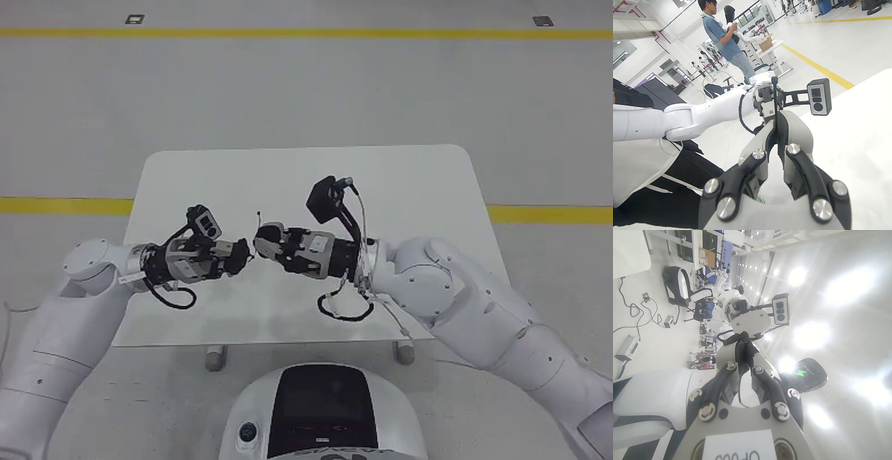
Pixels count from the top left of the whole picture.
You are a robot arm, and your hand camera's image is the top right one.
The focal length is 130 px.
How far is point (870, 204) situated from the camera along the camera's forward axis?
259 millimetres

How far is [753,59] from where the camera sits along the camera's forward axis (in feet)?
11.238

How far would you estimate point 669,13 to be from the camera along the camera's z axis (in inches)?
242.13

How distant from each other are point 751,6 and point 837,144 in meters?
7.202

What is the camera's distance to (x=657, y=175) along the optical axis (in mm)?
615

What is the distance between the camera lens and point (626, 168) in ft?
1.865

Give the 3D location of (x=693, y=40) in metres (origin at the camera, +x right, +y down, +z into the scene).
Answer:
(-2.547, -3.321, 6.414)

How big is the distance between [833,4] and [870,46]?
3.382 meters

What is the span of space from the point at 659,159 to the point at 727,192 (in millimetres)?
674

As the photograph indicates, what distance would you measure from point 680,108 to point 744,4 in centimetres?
715.0

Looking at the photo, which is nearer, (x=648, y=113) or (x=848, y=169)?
(x=848, y=169)

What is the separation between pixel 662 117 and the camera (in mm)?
442

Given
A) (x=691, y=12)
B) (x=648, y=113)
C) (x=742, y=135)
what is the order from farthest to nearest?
(x=691, y=12) > (x=742, y=135) > (x=648, y=113)

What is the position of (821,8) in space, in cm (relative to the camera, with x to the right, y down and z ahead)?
(230.8, -352.7, 393.4)

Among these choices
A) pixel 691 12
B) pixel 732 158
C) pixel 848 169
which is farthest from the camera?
pixel 691 12

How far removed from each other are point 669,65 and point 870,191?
7.507m

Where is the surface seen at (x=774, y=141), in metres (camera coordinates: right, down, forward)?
(0.022, 0.025, 0.117)

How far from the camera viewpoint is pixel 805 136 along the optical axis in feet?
0.316

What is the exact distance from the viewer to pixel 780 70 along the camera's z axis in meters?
2.785

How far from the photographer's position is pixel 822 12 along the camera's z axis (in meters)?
3.991

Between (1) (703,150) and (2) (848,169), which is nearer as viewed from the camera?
(2) (848,169)

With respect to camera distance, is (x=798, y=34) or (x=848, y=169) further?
(x=798, y=34)

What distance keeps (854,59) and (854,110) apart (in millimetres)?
1901
